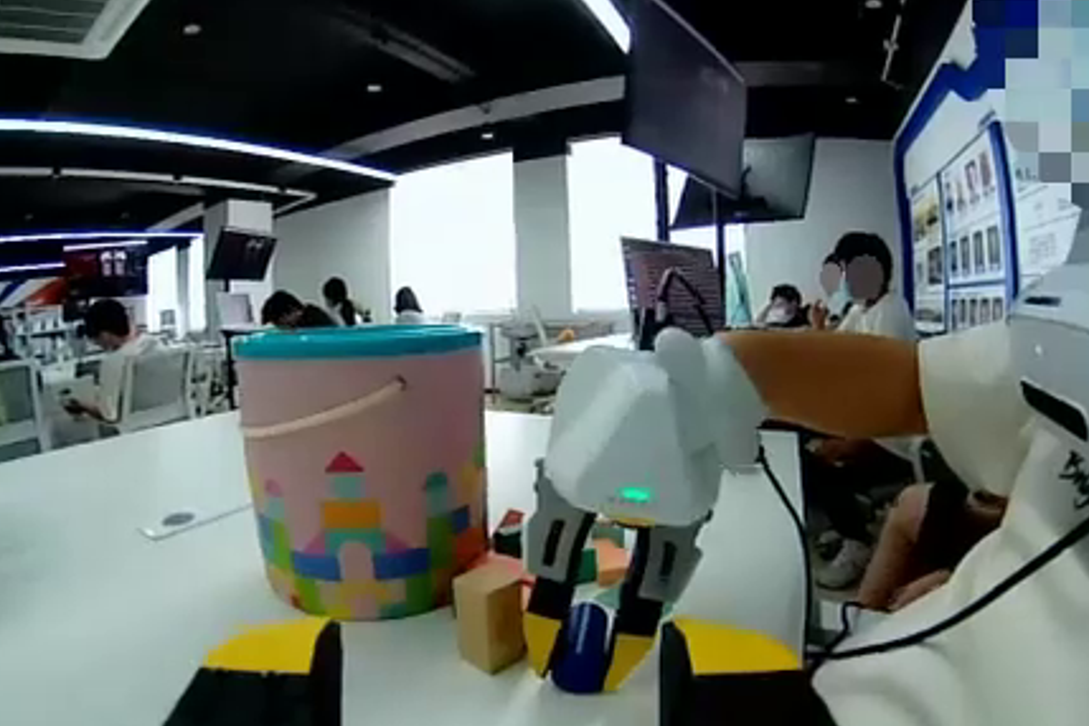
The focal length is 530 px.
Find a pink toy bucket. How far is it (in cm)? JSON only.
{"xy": [364, 417], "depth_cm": 33.2}
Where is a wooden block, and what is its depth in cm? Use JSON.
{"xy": [488, 590], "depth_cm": 29.1}
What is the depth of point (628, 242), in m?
1.049
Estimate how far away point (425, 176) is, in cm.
553.7
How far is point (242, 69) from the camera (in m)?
3.055
